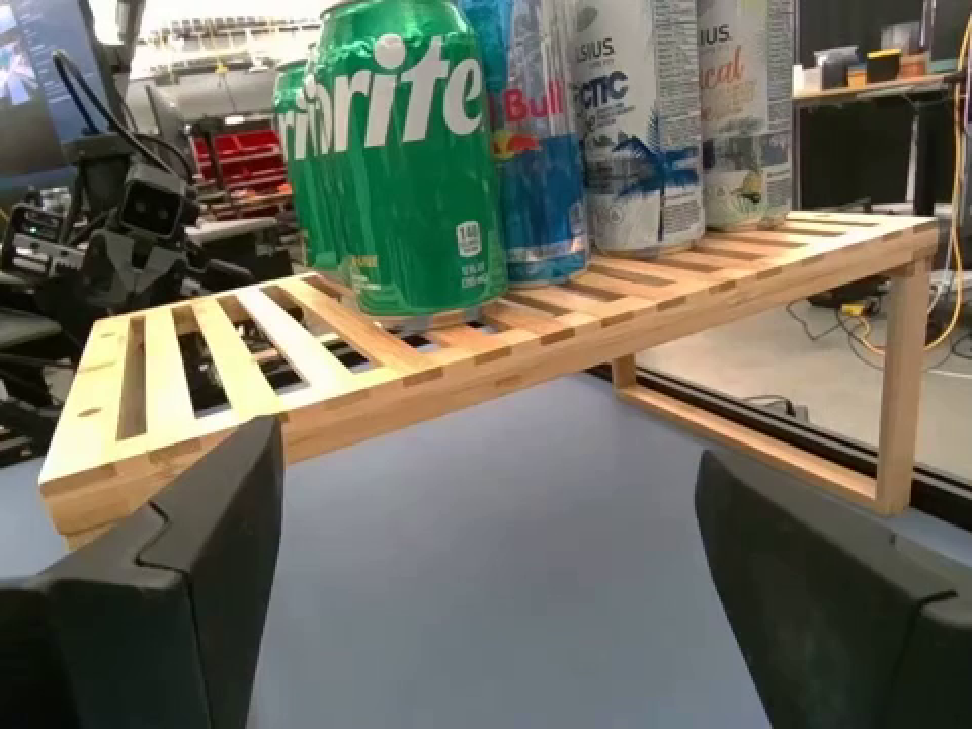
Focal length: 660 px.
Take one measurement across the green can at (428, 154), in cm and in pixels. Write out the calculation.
Real size ≈ 6.4 cm
Opposite edges: (327, 167), (488, 147)
Apparent size = sqrt((488 - 327)^2 + (167 - 147)^2) = 162 px
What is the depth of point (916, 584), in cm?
6.3
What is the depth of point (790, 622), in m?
0.080
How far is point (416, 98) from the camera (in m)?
0.238
